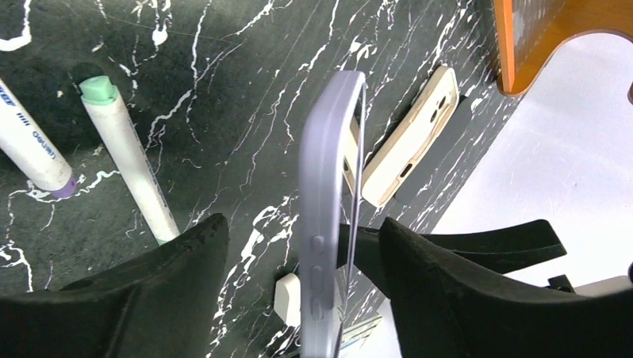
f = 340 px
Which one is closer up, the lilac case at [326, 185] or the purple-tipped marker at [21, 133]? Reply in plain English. Of the lilac case at [326, 185] and the purple-tipped marker at [21, 133], nearest the camera position is the lilac case.
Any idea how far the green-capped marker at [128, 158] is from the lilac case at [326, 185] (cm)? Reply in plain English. The 3D distance between the green-capped marker at [128, 158] and the lilac case at [326, 185] comes to 10.0 centimeters.
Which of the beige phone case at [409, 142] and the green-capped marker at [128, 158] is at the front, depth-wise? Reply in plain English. Of the beige phone case at [409, 142] and the green-capped marker at [128, 158], the camera is closer to the green-capped marker.
